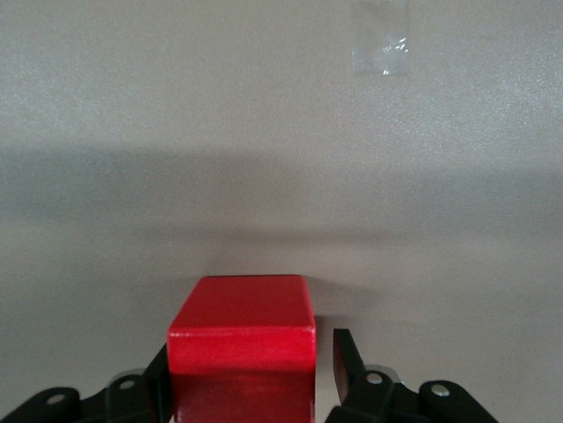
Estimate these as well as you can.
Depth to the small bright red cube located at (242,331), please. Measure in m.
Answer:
About 0.109 meters from the camera.
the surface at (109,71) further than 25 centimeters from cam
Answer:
No
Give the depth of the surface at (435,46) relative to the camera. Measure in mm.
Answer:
Roughly 142 millimeters from the viewpoint.
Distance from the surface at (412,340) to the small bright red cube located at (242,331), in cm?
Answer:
approx 9.7 centimeters
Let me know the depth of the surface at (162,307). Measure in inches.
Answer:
That's 6.2 inches.
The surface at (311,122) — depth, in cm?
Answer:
I'd estimate 14.6 centimeters.
